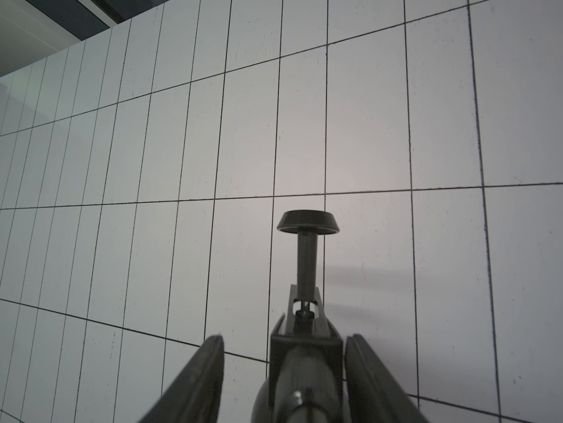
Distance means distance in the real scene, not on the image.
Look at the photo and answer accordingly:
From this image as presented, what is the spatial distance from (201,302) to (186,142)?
0.633ft

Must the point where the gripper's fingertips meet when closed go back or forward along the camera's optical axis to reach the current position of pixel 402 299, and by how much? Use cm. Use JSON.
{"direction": "forward", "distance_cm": 10.5}

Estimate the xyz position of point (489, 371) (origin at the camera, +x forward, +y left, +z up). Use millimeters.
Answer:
(171, -154, -110)

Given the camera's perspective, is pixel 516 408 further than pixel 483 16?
No

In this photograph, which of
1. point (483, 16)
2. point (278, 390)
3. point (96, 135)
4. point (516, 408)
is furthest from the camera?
point (96, 135)

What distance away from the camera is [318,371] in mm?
73

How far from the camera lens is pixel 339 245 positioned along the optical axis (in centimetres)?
22.6

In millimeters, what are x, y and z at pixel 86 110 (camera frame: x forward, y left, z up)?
(430, 351, 169)

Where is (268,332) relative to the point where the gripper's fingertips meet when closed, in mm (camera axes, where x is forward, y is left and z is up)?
(147, 15, -65)

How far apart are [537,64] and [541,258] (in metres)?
0.142

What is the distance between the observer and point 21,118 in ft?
1.714

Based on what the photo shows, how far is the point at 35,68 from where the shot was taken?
0.535 m

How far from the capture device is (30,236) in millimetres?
441

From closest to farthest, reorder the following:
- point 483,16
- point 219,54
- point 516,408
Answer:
point 516,408
point 483,16
point 219,54

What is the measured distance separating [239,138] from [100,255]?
0.272 meters

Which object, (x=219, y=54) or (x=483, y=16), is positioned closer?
(x=483, y=16)

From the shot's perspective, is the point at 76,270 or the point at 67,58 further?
the point at 67,58

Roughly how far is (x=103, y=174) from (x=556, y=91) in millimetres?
535

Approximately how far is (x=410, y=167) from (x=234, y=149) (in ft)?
0.630

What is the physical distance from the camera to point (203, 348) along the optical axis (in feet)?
0.267

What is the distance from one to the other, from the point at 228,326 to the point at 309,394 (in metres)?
0.218

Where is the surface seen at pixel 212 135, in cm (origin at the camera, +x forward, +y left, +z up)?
(30.5, 8.9, 9.1)

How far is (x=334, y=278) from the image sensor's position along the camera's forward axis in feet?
0.734

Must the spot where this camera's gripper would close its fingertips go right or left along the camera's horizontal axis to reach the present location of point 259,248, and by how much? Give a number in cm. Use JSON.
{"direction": "left", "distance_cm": 2.6}

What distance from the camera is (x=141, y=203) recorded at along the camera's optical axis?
13.31 inches

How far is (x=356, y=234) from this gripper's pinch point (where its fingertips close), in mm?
147

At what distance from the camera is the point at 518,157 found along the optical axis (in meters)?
0.182
